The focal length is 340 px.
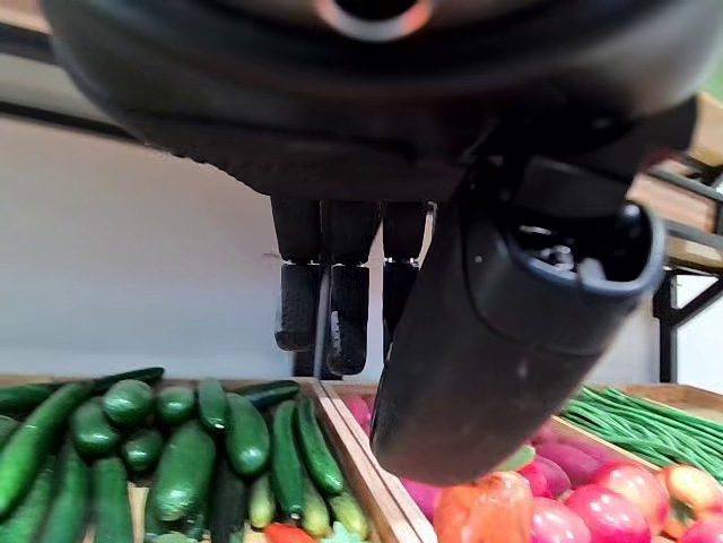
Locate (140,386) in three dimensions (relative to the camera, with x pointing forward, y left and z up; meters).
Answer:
(0.411, 0.287, -0.118)

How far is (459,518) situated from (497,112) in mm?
310

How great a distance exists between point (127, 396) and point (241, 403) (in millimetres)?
123

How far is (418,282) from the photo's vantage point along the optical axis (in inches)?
2.86

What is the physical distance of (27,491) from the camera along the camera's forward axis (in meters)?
0.286

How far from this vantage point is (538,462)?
0.411m

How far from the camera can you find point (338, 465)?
39.8 centimetres

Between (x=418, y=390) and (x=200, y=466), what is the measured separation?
349 mm

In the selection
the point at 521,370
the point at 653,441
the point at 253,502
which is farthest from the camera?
the point at 653,441

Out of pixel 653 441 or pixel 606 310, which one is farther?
pixel 653 441

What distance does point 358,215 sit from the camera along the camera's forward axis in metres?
0.132

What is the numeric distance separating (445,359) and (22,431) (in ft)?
1.514

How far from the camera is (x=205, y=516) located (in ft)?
1.005

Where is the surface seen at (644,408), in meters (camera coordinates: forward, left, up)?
(0.645, -0.495, -0.227)

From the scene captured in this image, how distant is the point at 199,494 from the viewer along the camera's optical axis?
310 mm

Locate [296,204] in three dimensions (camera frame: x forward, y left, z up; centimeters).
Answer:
(12.1, 3.0, 2.9)

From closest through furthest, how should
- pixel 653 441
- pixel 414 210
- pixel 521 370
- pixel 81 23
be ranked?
1. pixel 81 23
2. pixel 521 370
3. pixel 414 210
4. pixel 653 441

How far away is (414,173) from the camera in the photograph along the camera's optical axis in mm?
66

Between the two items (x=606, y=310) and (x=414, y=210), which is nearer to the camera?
(x=606, y=310)

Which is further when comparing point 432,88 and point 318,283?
point 318,283

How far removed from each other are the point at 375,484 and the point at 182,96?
14.64 inches

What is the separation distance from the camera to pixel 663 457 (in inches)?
19.30

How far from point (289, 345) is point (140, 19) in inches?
4.62
